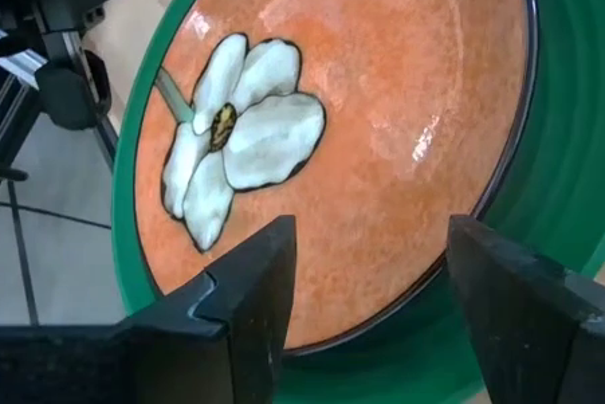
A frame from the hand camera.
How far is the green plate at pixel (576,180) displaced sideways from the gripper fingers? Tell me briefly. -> Just about 5 centimetres right.
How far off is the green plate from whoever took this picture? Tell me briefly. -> About 12 centimetres from the camera.
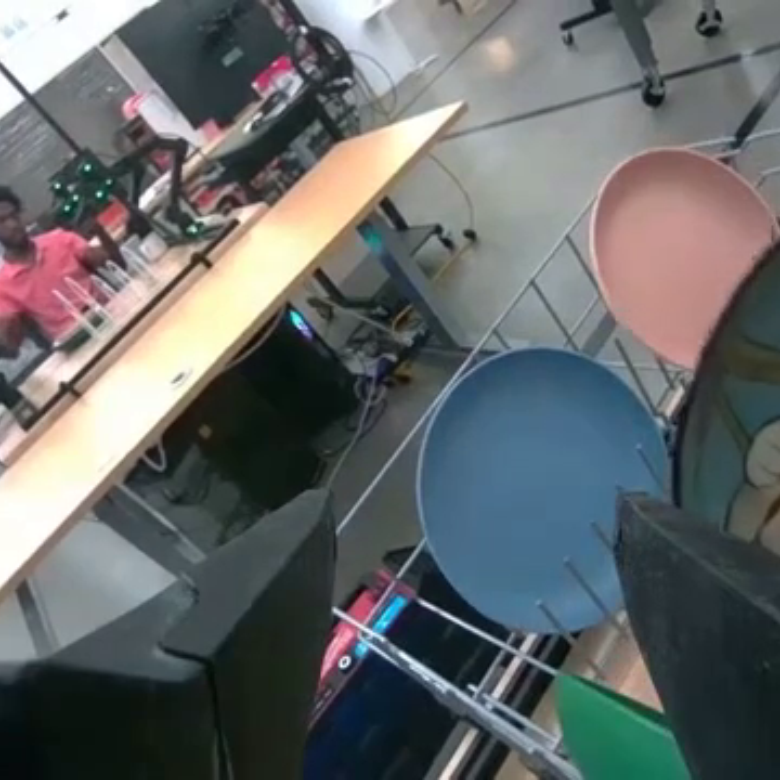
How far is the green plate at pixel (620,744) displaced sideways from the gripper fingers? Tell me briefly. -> Just about 5 centimetres right.
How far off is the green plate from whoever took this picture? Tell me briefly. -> About 22 centimetres from the camera.
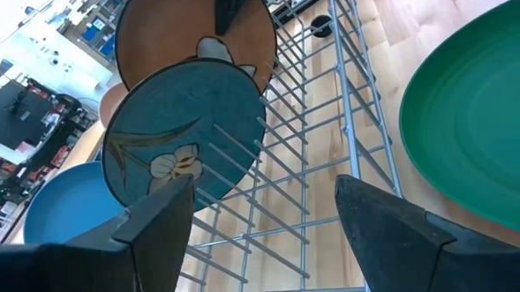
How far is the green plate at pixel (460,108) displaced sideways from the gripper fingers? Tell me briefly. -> Just about 21 centimetres right.
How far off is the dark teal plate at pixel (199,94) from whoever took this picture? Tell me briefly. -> About 32 centimetres from the camera.
